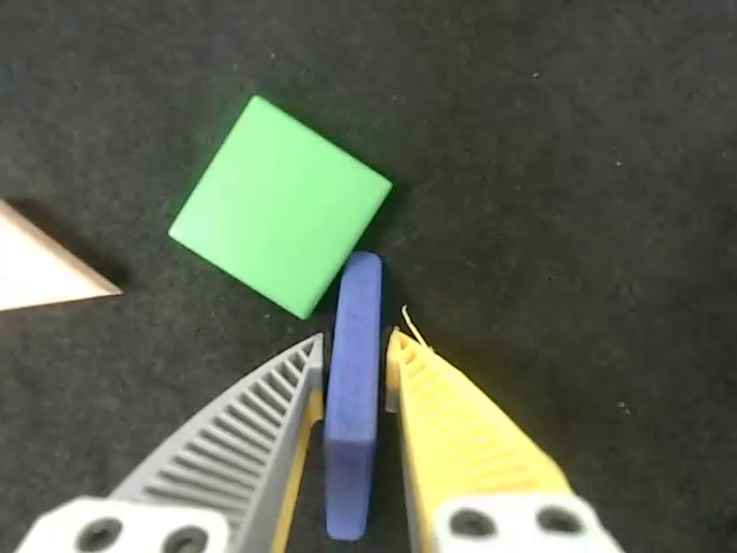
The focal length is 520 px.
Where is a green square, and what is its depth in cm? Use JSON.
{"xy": [282, 204], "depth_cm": 10.6}
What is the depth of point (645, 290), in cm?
10.9
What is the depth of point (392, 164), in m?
0.108
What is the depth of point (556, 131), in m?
0.107
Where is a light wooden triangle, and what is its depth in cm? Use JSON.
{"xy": [39, 273], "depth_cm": 10.9}
